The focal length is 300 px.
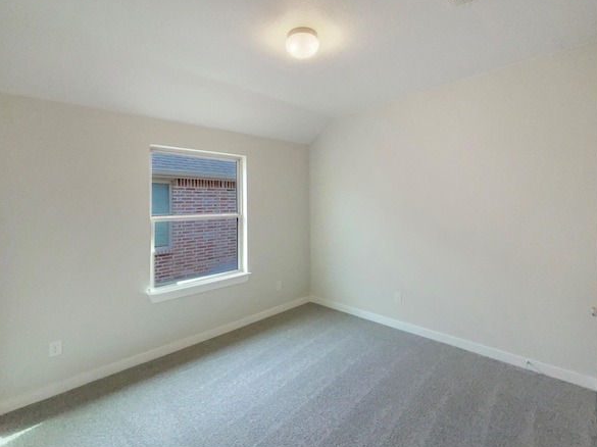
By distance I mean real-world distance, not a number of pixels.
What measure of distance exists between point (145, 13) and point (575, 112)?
10.1ft

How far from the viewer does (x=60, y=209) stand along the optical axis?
229cm

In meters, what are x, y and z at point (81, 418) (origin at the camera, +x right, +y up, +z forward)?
(-1.47, -1.32, 1.97)

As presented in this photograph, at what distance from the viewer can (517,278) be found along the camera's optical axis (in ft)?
8.70

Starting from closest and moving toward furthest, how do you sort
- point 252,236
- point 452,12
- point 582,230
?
point 452,12
point 582,230
point 252,236

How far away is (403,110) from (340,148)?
0.89 m

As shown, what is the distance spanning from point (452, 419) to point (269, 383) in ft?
4.32

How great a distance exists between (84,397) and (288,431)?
158 centimetres

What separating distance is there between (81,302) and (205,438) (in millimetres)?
1489

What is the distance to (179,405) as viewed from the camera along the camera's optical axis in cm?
211

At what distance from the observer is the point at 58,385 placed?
225cm

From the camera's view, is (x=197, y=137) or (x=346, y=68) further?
(x=197, y=137)

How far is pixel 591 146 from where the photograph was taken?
230 centimetres

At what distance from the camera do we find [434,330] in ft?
10.4

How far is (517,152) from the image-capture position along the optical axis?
261 centimetres

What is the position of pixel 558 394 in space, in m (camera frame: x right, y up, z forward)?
(1.92, -1.27, 2.24)

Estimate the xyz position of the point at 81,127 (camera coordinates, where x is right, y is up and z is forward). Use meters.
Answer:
(-1.73, 0.76, 2.38)

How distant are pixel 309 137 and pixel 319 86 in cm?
122

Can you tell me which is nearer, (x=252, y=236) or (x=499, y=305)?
(x=499, y=305)

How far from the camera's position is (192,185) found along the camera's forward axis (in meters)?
3.24

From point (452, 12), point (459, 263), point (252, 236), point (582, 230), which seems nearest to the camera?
point (452, 12)

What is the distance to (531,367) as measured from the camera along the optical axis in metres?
2.56

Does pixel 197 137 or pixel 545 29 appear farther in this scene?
pixel 197 137
